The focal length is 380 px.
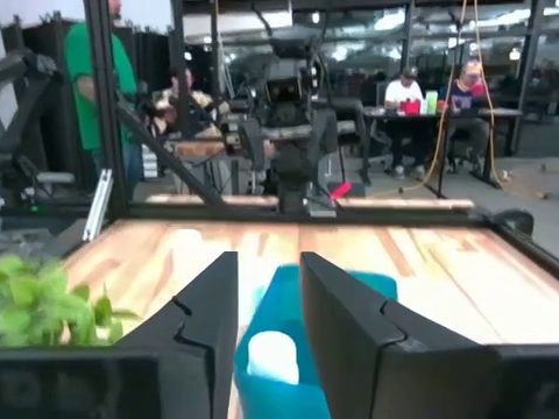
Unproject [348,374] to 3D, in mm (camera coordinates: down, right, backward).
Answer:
(31, 13, -72)

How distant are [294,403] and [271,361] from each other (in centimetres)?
3.1

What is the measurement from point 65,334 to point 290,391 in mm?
152

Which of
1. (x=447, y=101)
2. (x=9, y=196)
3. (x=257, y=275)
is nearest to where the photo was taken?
(x=257, y=275)

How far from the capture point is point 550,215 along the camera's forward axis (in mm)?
3281

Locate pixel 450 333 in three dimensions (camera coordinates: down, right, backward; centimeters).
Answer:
(2.0, 2.7, -6.4)

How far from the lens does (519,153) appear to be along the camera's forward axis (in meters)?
4.476

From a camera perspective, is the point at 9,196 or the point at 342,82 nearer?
the point at 9,196

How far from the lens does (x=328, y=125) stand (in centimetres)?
49.3

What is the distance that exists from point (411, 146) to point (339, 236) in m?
3.354

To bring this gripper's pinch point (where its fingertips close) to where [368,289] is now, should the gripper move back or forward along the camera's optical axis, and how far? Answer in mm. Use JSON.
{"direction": "back", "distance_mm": 29}

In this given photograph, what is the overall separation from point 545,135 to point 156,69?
416.3 cm

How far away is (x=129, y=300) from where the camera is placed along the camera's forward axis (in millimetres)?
475

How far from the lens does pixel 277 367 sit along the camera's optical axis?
273 mm

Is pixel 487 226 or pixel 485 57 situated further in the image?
pixel 485 57

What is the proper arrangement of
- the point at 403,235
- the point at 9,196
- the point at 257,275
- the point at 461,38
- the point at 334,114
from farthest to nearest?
the point at 461,38 → the point at 9,196 → the point at 403,235 → the point at 257,275 → the point at 334,114

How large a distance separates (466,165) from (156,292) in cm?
445.6

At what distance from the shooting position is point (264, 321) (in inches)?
14.50

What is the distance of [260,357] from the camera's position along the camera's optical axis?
280mm

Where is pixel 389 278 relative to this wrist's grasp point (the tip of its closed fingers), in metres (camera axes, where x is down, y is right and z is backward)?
(0.054, 0.114, -0.299)

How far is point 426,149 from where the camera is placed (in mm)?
3773

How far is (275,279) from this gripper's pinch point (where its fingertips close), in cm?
30.3

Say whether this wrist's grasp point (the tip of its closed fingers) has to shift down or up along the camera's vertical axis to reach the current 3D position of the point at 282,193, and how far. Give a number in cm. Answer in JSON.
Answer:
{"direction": "up", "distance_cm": 4.9}

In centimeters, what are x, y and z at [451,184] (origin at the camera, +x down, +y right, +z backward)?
(-24.8, 167.9, -391.0)

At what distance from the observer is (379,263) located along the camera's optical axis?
0.594m

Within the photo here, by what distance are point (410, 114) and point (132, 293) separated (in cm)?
347.8

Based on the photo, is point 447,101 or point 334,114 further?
point 447,101
